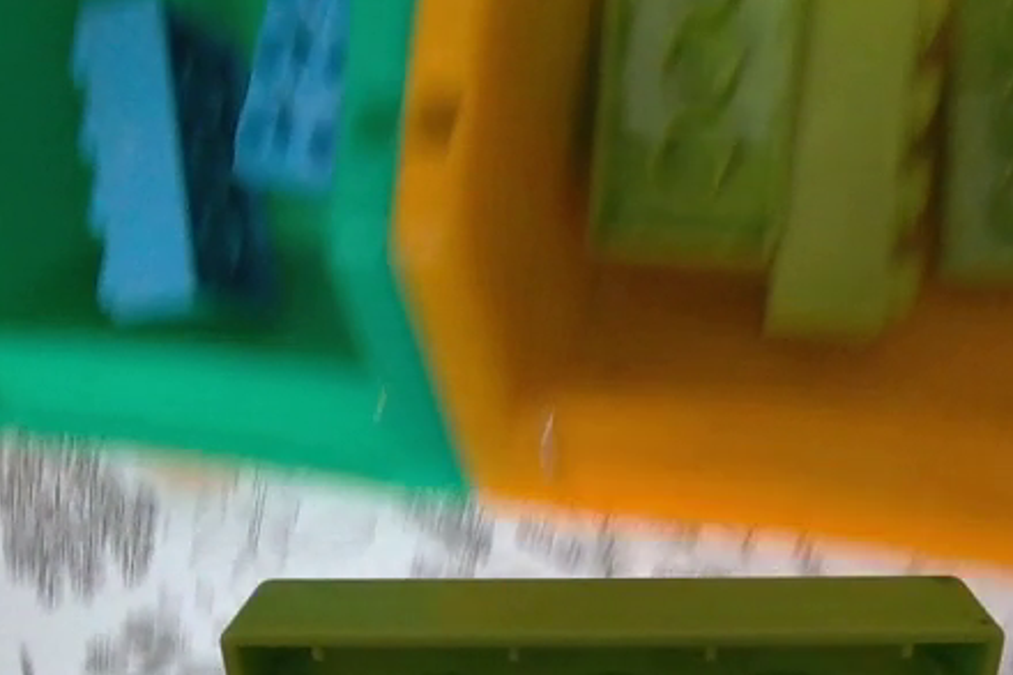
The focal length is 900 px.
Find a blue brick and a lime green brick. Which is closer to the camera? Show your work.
Blue brick: at (183, 231), depth: about 17.8 cm
Lime green brick: at (705, 10), depth: about 15.0 cm
Comparison: 15.0 < 17.8
Closer: lime green brick
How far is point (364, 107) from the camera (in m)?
0.121
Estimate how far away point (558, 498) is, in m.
0.161
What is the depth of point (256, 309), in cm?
19.3
